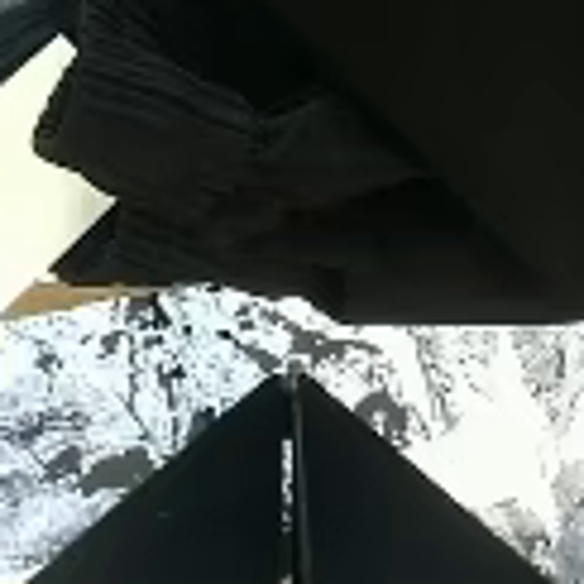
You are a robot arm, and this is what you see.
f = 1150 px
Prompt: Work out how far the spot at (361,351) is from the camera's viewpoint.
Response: Its depth is about 41.9 cm.

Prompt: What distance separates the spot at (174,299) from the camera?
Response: Approximately 40.8 cm.

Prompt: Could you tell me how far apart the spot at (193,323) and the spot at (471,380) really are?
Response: Roughly 10.4 cm in a straight line.

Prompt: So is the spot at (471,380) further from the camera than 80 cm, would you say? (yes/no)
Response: No

